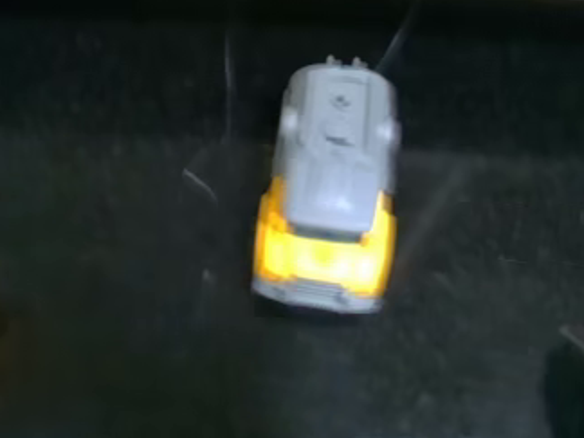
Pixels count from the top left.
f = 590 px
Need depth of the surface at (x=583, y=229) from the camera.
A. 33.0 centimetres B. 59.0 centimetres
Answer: A. 33.0 centimetres
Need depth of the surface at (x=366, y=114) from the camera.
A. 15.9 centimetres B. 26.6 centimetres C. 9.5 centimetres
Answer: B. 26.6 centimetres
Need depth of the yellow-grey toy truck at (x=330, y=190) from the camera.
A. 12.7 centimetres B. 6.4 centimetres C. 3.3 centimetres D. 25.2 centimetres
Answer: D. 25.2 centimetres
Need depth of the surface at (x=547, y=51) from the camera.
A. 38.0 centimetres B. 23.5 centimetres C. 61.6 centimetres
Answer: A. 38.0 centimetres
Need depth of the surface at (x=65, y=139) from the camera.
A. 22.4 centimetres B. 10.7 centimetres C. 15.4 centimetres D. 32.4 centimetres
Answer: D. 32.4 centimetres
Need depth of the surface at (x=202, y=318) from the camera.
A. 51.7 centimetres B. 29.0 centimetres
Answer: B. 29.0 centimetres
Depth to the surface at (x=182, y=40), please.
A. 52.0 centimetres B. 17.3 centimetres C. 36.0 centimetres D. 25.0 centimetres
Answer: C. 36.0 centimetres
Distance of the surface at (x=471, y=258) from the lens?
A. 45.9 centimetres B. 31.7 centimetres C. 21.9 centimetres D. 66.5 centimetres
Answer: B. 31.7 centimetres
